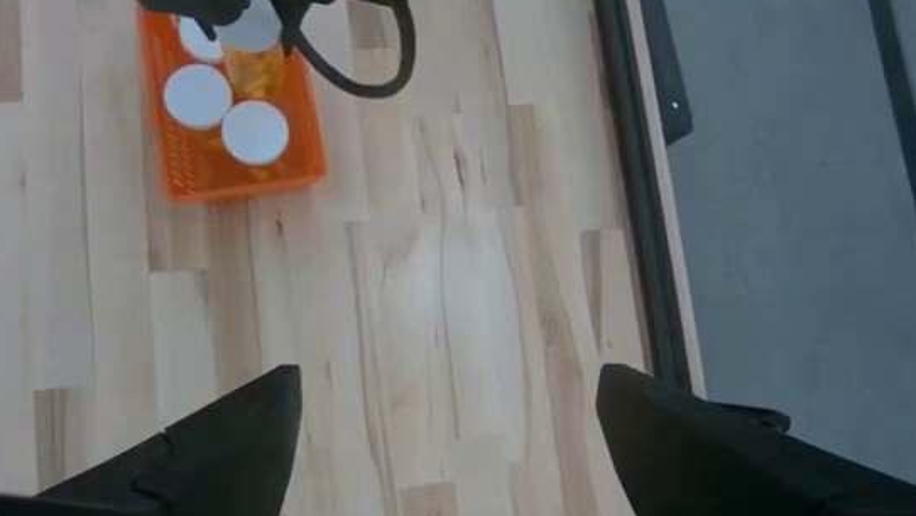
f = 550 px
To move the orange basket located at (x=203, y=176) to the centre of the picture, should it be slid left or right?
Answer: Right.
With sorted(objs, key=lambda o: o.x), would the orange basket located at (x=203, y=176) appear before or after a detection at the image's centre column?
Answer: Before.
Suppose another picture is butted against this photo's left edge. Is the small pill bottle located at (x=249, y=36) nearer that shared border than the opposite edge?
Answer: Yes.
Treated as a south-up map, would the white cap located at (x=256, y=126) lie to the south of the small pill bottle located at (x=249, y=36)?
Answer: No.
